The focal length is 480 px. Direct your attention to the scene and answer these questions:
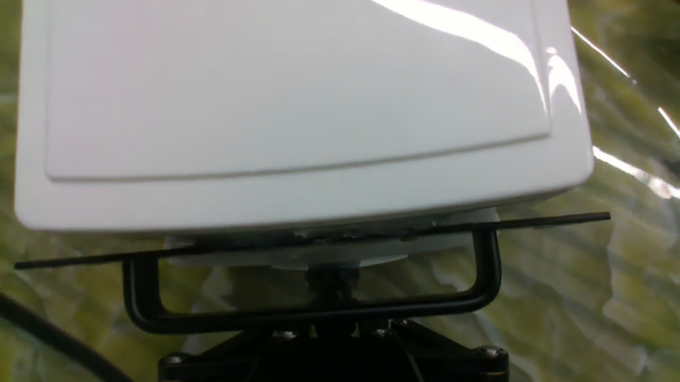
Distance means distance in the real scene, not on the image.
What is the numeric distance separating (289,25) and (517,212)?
0.238 m

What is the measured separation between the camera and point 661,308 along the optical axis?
313mm

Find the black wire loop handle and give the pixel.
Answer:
[313,308]

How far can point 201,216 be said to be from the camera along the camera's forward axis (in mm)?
137

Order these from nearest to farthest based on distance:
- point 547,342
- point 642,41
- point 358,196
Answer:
point 358,196
point 547,342
point 642,41

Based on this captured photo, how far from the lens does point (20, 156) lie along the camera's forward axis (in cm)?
14.5

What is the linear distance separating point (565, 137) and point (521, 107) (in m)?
0.015

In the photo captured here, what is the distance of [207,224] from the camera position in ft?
0.451

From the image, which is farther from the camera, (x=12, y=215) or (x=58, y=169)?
(x=12, y=215)

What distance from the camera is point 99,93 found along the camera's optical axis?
14.5 centimetres

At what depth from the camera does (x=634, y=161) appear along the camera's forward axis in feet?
1.082

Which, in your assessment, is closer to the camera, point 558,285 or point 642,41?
point 558,285

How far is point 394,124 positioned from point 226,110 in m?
0.049

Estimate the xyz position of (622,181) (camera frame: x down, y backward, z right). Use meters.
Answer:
(-0.003, -0.328, 0.190)

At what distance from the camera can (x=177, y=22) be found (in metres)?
0.146

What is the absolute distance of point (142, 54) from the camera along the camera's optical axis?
0.146 metres

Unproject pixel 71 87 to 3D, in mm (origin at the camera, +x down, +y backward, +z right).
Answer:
(-30, -146, -82)

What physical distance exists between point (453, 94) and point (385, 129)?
0.022 m
